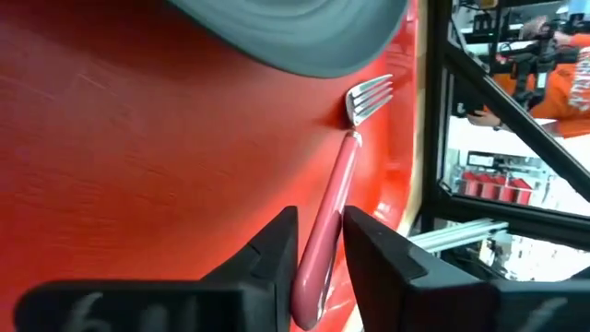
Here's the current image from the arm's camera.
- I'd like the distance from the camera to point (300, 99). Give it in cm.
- I'd say 15.3 cm.
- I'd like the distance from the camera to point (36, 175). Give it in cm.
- I'd say 6.9 cm.
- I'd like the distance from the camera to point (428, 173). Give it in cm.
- I'd say 43.7 cm.
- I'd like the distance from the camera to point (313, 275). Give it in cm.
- I'd say 8.5 cm.
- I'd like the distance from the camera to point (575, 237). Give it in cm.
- I'd say 36.3 cm.
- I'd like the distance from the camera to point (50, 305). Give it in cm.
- I'd say 3.5 cm.
